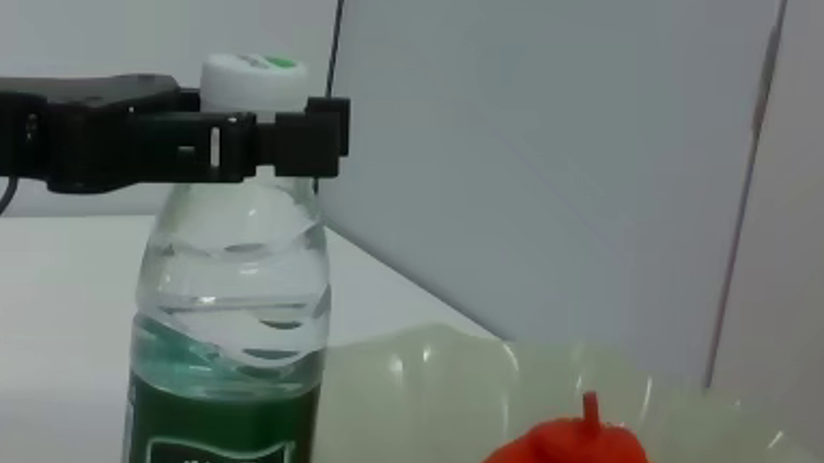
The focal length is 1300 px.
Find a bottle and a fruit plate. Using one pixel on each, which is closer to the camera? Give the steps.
Bottle: pixel (229, 330), depth ~ 39.8 cm
Fruit plate: pixel (420, 401), depth ~ 55.8 cm
Depths: 39.8 < 55.8
Closer: bottle
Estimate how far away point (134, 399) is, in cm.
41.6
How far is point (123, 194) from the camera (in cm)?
90.2
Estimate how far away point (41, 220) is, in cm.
82.6
